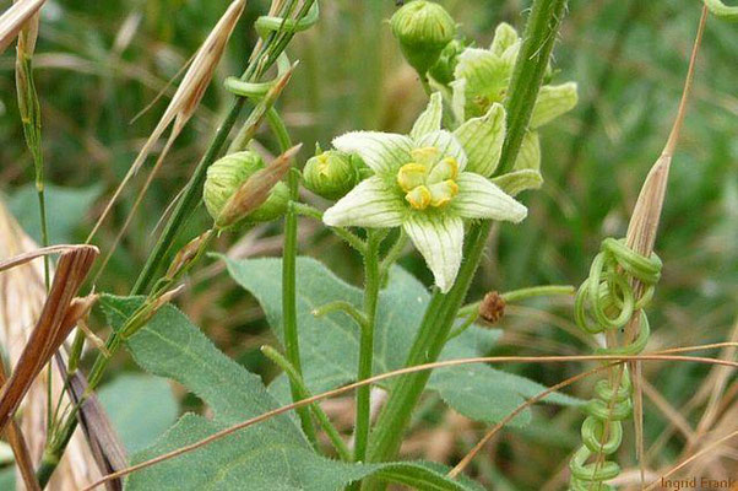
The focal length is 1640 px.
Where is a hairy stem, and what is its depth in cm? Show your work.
Location: (368, 346)
Edge pixels: (361, 459), (373, 231)
Size in pixels = √((373 - 361)² + (459 - 231)²) = 228 px
True size ≈ 1.9 cm
Distance = focal length · true size / size in pixels = 1640 · 1.9 / 228 = 13.7 cm
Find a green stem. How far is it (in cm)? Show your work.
Location: (291, 278)
Edge pixels: (273, 111), (313, 444)
Size in pixels = √((313 - 273)² + (444 - 111)²) = 335 px
True size ≈ 2.8 cm
Distance = focal length · true size / size in pixels = 1640 · 2.8 / 335 = 13.7 cm
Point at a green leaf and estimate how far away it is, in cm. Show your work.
Location: (389, 339)
Edge pixels: (229, 273), (575, 403)
Size in pixels = √((575 - 229)² + (403 - 273)²) = 370 px
True size ≈ 3.4 cm
Distance = focal length · true size / size in pixels = 1640 · 3.4 / 370 = 15.1 cm
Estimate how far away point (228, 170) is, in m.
0.13
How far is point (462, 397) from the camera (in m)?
0.14
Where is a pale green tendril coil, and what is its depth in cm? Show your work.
Location: (601, 317)
Edge pixels: (593, 489), (623, 241)
Size in pixels = √((623 - 593)² + (489 - 241)²) = 250 px
True size ≈ 2.0 cm
Distance = focal length · true size / size in pixels = 1640 · 2.0 / 250 = 13.1 cm
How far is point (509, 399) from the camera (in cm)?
14.5
